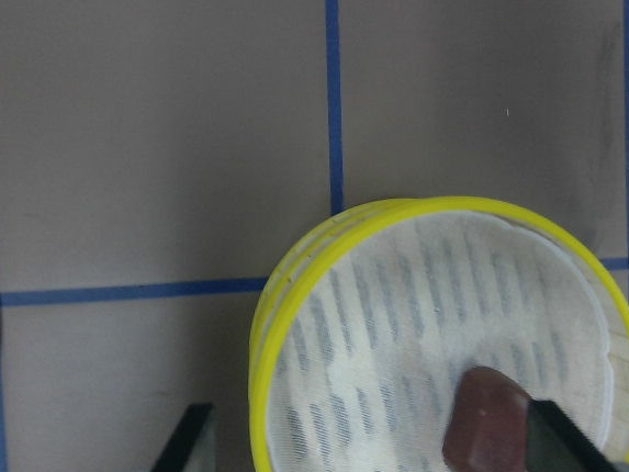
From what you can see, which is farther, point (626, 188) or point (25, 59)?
point (626, 188)

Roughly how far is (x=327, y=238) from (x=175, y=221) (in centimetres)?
12.7

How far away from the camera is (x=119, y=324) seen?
14.25 inches

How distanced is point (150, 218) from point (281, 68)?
0.467 feet

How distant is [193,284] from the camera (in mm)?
367

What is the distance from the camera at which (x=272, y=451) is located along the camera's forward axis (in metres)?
0.276

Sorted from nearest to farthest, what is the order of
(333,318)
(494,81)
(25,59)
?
1. (333,318)
2. (25,59)
3. (494,81)

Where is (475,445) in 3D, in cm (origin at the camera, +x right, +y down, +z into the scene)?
(8.6, 11.1, 26.9)

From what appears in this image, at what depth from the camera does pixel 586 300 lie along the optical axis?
11.63 inches

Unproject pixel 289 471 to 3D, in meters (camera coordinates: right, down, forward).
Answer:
(-0.014, 0.131, 0.285)

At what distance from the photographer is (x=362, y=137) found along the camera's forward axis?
1.234ft

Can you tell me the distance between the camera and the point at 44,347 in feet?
1.171

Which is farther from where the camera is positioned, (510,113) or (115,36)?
(510,113)

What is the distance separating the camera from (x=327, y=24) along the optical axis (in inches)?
14.54

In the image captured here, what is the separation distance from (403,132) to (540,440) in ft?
0.912

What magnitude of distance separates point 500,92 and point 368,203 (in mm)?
137

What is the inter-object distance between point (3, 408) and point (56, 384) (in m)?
0.038

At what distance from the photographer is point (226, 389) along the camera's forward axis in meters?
0.373

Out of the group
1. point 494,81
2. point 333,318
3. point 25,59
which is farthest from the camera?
point 494,81

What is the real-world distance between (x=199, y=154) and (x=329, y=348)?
0.552 feet

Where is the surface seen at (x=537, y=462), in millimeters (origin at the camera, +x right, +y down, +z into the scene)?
(61, 62, 138)

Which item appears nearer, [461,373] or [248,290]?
[461,373]

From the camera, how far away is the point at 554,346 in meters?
0.308
